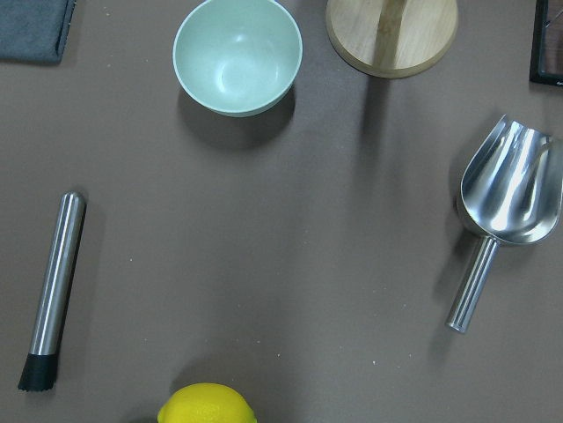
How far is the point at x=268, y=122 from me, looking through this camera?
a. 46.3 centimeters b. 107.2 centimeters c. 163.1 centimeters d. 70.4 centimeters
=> a
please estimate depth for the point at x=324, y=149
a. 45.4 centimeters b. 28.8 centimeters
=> a
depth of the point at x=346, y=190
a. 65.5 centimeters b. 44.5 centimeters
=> b
